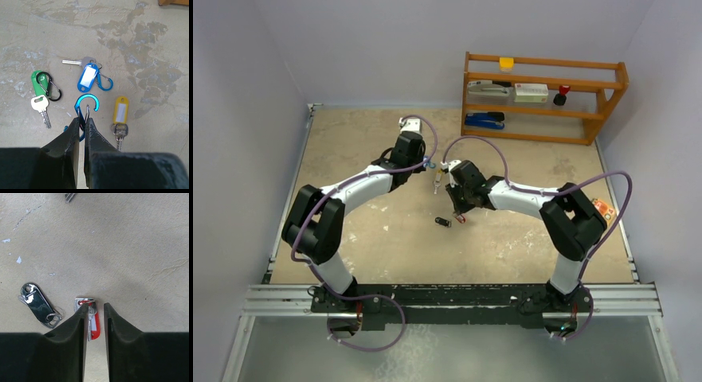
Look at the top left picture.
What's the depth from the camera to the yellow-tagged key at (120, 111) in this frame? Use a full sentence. From the lens, the yellow-tagged key at (120, 111) is about 9.7 inches away.
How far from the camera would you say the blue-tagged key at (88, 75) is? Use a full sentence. The scene depth at the blue-tagged key at (88, 75) is 9.4 inches.
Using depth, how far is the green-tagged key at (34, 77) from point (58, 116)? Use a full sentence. The real-world distance between the green-tagged key at (34, 77) and point (58, 116) is approximately 2.8 inches.
